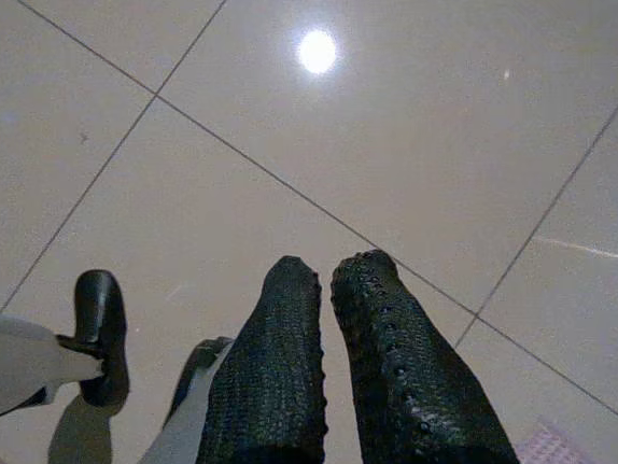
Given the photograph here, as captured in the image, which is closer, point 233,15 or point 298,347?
point 298,347

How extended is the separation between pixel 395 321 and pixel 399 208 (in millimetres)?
602

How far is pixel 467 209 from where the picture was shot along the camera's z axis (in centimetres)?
66.0

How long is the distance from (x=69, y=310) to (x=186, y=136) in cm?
31.7

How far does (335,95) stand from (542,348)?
48.3cm

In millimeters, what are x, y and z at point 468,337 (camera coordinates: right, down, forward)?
(233, 154, 640)

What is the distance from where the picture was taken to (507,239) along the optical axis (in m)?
0.658

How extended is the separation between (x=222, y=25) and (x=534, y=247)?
23.12 inches

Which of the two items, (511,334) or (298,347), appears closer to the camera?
(298,347)

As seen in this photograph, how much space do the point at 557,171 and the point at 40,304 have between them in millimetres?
809

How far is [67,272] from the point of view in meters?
0.648

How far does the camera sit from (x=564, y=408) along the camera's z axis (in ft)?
2.016

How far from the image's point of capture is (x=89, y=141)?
2.196 feet

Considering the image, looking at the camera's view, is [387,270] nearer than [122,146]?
Yes

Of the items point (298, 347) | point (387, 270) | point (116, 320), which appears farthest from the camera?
point (116, 320)

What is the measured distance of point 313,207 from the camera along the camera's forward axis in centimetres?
65.3

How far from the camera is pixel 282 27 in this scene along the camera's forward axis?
682 millimetres

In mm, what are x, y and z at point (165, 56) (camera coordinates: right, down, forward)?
(-226, -275, 679)

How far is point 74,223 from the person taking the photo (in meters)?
0.654

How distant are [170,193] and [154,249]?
0.087 metres

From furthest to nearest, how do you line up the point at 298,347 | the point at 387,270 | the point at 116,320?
the point at 116,320 > the point at 387,270 > the point at 298,347

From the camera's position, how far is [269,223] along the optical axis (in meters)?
0.648

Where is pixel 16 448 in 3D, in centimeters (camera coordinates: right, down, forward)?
(-41.7, 30.9, 60.8)
